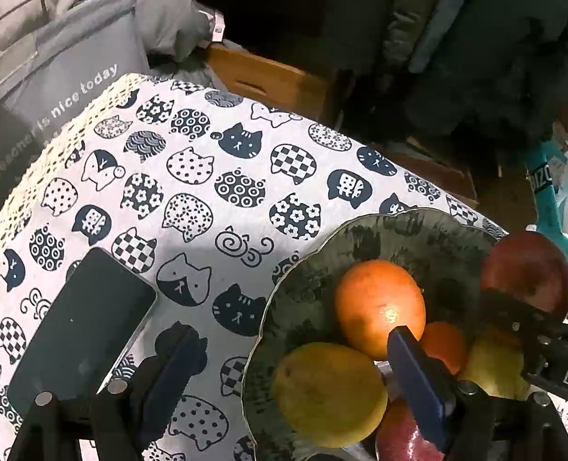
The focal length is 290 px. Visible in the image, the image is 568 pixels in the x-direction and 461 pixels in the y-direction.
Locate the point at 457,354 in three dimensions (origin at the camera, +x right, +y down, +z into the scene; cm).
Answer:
(11.8, 8.2, 15.5)

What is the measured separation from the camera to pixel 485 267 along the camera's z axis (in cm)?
14.2

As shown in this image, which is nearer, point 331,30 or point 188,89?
point 188,89

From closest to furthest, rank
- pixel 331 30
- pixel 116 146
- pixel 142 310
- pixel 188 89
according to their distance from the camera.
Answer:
pixel 142 310, pixel 116 146, pixel 188 89, pixel 331 30

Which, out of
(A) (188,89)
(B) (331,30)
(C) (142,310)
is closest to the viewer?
(C) (142,310)

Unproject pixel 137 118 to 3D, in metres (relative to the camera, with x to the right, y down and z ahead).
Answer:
(-0.148, -0.116, 0.247)

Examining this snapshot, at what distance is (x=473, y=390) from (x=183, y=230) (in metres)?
0.211

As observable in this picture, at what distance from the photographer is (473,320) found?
203mm

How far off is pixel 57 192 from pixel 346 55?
443 mm

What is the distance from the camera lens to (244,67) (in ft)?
2.033

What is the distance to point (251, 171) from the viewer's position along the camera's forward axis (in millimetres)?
242

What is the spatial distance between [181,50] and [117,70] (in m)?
0.272

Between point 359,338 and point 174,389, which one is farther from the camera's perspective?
point 359,338

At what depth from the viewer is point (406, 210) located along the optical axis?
0.225m

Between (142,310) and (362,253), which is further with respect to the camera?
(362,253)

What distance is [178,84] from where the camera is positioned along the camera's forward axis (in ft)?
0.875

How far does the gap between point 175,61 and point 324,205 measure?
0.525m

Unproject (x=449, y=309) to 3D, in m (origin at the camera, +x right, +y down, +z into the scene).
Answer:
(0.144, 0.067, 0.211)

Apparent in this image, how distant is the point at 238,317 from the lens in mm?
197

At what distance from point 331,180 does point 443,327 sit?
14.9 centimetres

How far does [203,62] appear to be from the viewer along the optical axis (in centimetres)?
62.7

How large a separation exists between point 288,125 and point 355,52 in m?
0.259

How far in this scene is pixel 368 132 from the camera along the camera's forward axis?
0.673 metres
